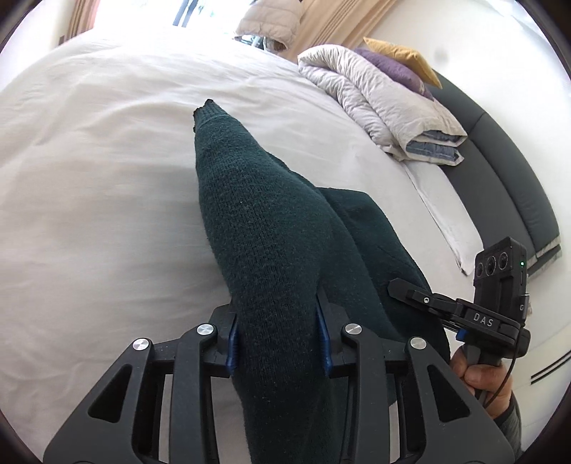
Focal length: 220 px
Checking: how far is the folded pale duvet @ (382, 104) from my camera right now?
82.4 centimetres
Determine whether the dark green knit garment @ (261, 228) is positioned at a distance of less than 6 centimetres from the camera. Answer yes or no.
No
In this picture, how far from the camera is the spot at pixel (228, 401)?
13.6 centimetres
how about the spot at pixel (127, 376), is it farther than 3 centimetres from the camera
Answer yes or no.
Yes
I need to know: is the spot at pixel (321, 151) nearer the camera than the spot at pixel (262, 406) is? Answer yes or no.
No
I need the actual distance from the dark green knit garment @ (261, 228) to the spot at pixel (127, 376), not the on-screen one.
9.2 centimetres
